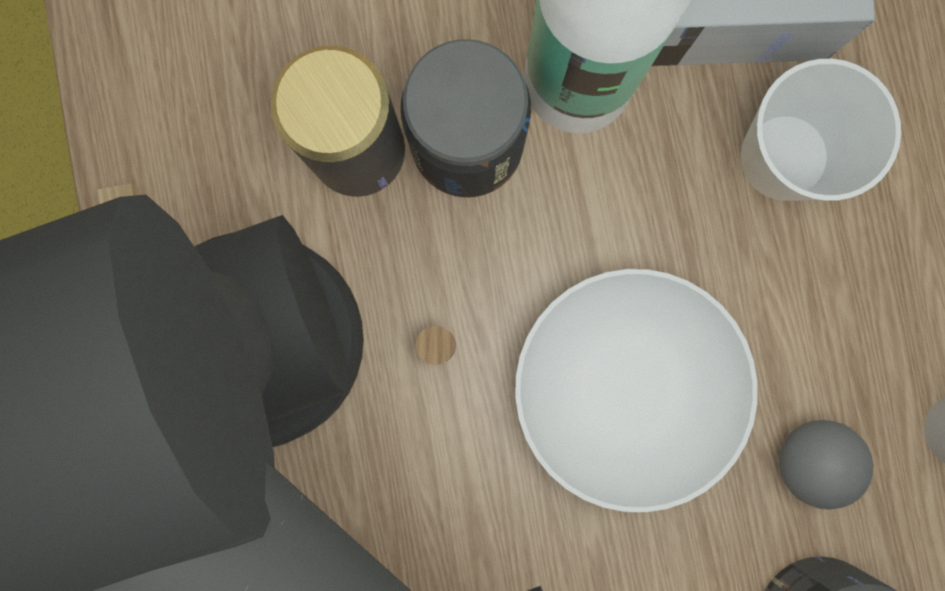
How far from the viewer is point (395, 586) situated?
0.315 m

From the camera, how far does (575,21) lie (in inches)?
16.67

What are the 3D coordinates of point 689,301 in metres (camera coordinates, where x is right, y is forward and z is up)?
(0.141, 0.571, -0.004)

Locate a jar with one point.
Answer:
[466,117]

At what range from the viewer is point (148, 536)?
0.227 m

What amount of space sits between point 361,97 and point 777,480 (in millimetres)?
371

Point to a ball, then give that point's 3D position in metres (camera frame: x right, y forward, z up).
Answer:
(825,464), at (0.217, 0.540, -0.104)

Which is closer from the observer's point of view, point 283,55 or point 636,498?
point 636,498

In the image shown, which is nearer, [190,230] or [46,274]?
[46,274]

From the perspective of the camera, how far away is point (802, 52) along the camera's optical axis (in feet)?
1.941

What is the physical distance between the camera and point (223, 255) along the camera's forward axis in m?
0.463

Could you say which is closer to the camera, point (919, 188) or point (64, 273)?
point (64, 273)

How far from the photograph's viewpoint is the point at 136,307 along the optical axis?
22.6 cm

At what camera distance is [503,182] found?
0.595 metres

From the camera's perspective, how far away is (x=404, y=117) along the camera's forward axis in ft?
1.700

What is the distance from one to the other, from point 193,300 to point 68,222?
0.159 ft

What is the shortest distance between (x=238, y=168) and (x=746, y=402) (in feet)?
1.228

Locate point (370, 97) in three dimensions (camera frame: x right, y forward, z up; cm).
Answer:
(-5.7, 48.7, 11.0)

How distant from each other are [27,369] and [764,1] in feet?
1.563
